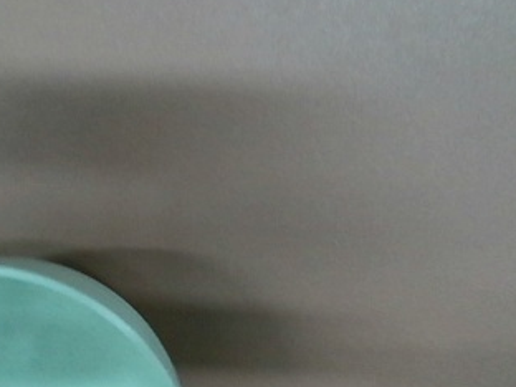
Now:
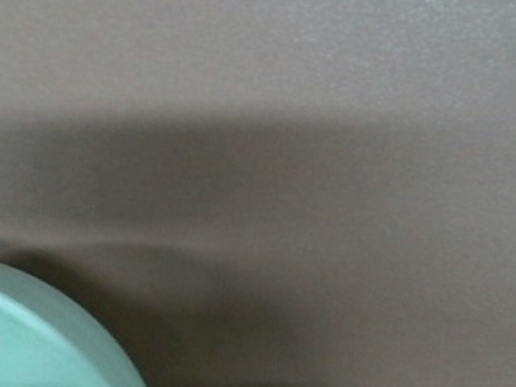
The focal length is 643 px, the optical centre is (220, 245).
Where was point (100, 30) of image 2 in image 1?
[135, 90]
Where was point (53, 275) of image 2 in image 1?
[95, 268]
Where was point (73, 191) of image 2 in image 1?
[112, 206]
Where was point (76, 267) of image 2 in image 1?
[114, 262]
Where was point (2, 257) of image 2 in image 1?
[55, 255]
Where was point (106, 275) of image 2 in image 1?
[136, 268]
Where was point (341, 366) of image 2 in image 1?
[309, 331]
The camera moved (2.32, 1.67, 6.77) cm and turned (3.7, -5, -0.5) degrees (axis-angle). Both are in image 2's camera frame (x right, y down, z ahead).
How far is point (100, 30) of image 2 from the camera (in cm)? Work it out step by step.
Match in image 1: (135, 90)
Lens distortion: small
Without the rotation = (135, 90) rotated by (-3.7, 5, 0.5) degrees = (193, 134)
Shift in y = 134 - 30 = 104 px
Pixels from centre = 134 - 245 = -111 px
Depth = (focal length · move down - pixels from centre · move ahead) / shift = (643 · 1.67 - (-111) · 6.77) / 104 = (1073.81 - (-751.47)) / 104 = 1825.28 / 104 = 17.6 cm
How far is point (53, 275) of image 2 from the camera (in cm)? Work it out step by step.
Match in image 1: (95, 268)
Lens distortion: small
Without the rotation = (95, 268) rotated by (-3.7, 5, 0.5) degrees = (152, 308)
Shift in x = 152 - 53 = 99 px
Pixels from centre = 152 - 220 = -68 px
Depth = (focal length · move right - pixels from centre · move ahead) / shift = (643 · 2.32 - (-68) · 6.77) / 99 = (1491.76 - (-460.36)) / 99 = 1952.12 / 99 = 19.7 cm
